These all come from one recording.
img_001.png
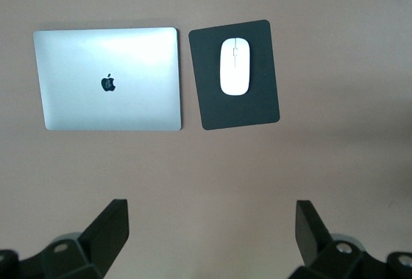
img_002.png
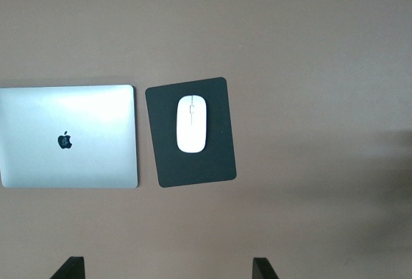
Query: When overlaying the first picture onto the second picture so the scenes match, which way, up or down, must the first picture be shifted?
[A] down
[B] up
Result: A
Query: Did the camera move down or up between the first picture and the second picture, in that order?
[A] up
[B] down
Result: A
